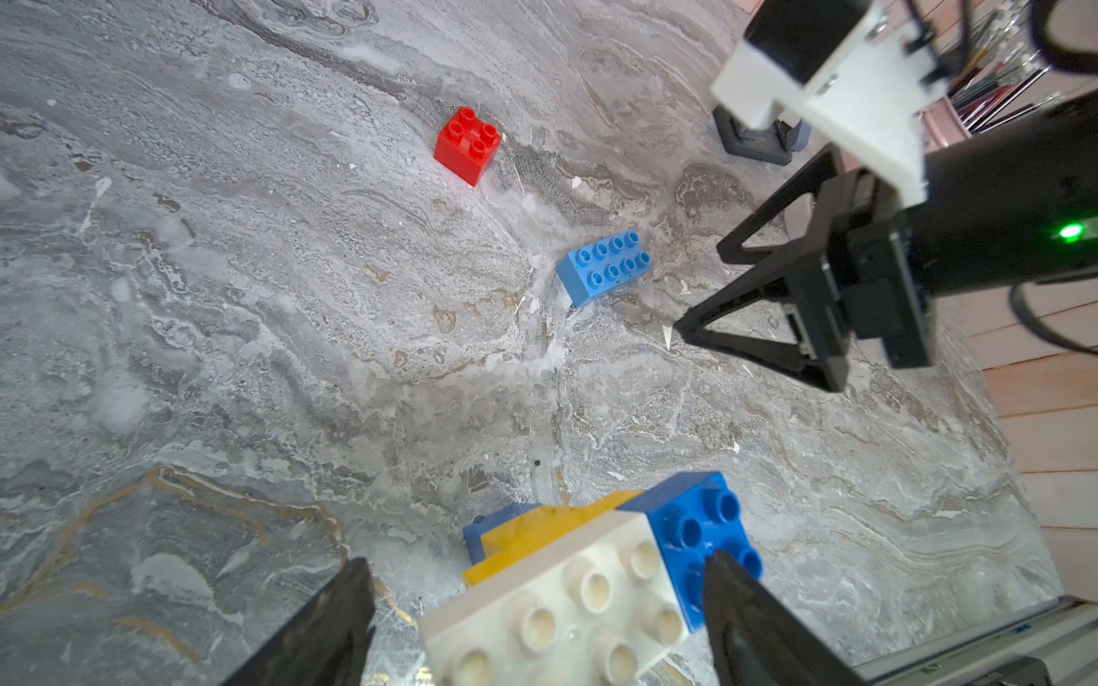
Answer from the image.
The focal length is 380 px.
> Jaw opening for the light blue brick at (608, 263), in millimetres?
31 mm
